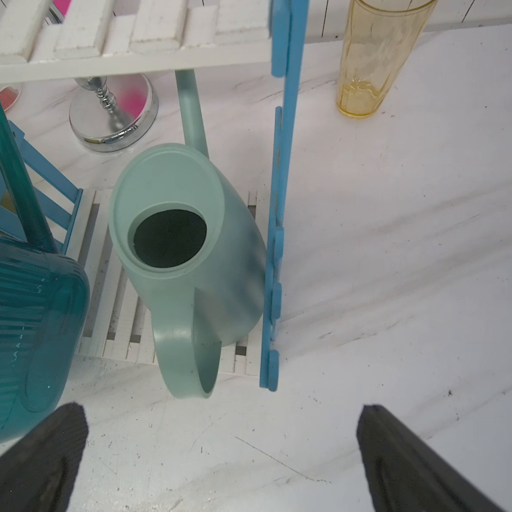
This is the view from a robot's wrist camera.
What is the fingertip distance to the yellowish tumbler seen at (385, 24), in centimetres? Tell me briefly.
Around 36.5 cm, I'd say.

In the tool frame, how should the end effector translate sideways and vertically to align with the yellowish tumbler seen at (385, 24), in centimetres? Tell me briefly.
Shift 15.8 cm to the right and 15.3 cm up.

